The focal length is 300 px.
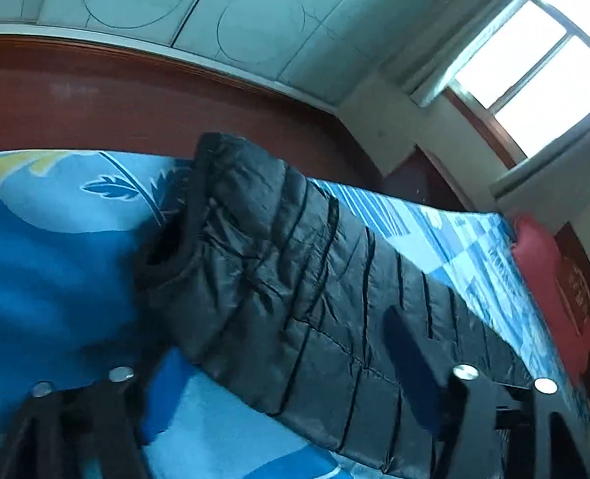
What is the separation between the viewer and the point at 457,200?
1420 millimetres

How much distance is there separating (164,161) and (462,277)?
43.6 cm

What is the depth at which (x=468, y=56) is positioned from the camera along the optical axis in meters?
1.477

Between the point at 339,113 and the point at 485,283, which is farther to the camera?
the point at 339,113

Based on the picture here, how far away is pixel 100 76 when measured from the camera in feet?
3.460

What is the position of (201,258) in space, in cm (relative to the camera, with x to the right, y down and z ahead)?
(-4.1, 0.8, 13.0)

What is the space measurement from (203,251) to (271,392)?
69 mm

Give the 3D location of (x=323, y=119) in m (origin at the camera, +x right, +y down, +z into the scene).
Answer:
(0.231, -0.960, 2.297)

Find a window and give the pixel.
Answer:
(552, 58)

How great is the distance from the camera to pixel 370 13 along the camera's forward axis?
155.8 cm

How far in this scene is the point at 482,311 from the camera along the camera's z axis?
1.358ft

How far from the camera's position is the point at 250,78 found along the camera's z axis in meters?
1.739

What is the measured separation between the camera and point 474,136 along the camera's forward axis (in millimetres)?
1612

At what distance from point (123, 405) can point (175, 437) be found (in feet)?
0.142

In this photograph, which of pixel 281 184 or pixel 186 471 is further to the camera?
pixel 281 184

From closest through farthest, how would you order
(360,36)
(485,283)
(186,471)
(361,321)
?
(186,471)
(361,321)
(485,283)
(360,36)

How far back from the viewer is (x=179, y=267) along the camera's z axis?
121 mm

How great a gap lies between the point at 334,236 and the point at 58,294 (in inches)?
6.20
